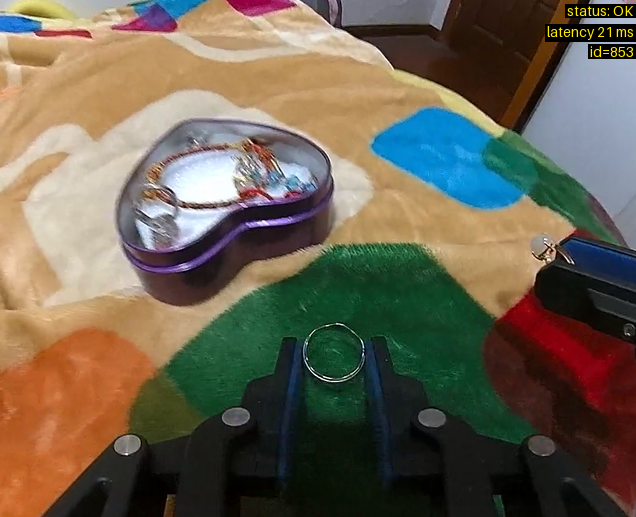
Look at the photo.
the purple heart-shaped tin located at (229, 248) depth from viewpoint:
5.7 inches
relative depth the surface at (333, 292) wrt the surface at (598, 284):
2.5 inches
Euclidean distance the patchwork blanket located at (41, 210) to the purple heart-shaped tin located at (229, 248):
5.2 inches
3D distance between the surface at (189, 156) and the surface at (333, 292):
4.3 inches
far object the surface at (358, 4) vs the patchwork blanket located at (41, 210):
the surface at (358, 4)
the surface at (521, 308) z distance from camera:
5.9 inches
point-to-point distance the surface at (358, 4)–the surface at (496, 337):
74.3 inches
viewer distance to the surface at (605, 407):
4.9 inches
